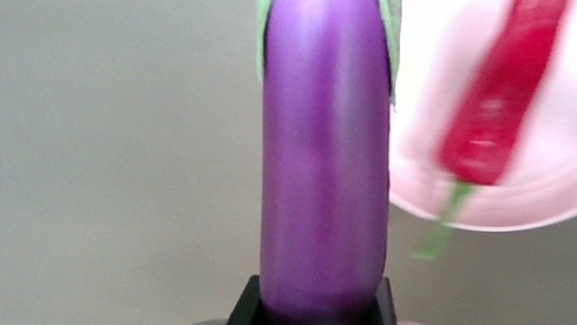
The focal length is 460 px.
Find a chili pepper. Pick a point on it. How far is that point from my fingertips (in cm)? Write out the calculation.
Where the fingertips would meet: at (318, 320), depth ≈ 16.4 cm
Chili pepper: at (480, 138), depth ≈ 23.8 cm
Forward = object depth − fingertip depth = 23.8 − 16.4 = 7.4 cm
Right of the fingertips ≈ 8.0 cm
Down from the fingertips ≈ -6.6 cm
Straight-line distance = √(forward² + right² + down²) = √(7.4² + 8.0² + (-6.6)²) = 12.7 cm
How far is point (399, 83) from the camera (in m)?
0.274
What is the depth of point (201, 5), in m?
0.288
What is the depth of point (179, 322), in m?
0.340
